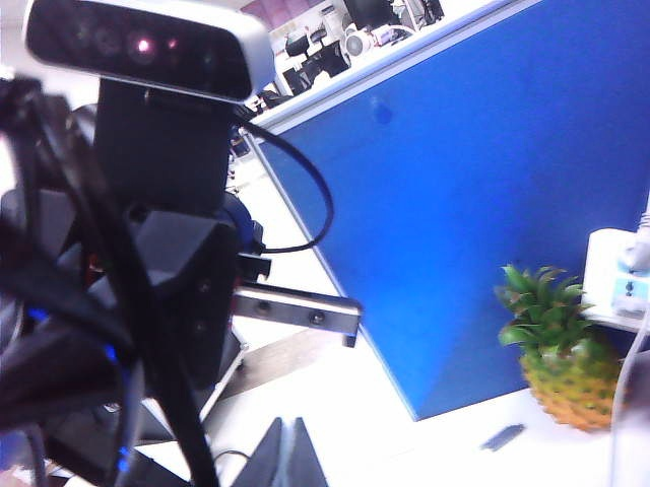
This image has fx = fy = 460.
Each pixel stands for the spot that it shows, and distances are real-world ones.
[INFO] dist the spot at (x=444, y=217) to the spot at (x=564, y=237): 5.2 inches
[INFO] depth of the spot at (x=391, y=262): 20.6 inches
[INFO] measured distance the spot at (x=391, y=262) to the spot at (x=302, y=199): 4.9 inches
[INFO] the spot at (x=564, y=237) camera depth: 19.7 inches
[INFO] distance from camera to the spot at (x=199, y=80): 6.2 inches
